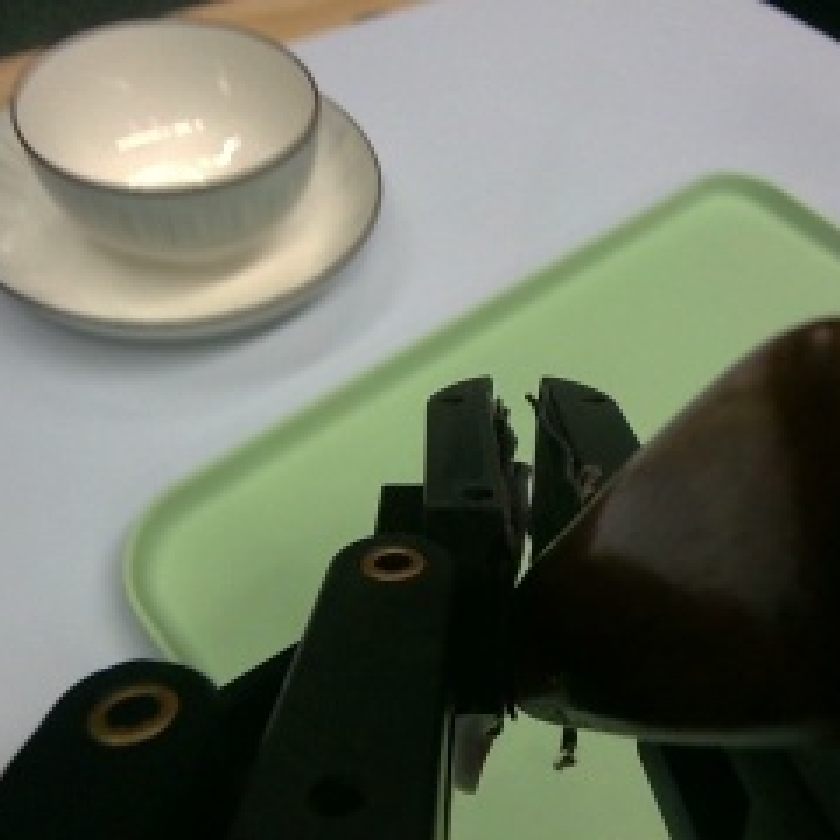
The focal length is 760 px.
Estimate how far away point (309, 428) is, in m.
0.288
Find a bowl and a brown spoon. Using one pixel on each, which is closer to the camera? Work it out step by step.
Bowl: at (162, 106), depth ~ 33.2 cm
Brown spoon: at (768, 603), depth ~ 4.8 cm
Compare the depths: 4.8 < 33.2
Closer: brown spoon
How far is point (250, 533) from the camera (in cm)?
26.5
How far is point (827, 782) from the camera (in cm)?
5.1
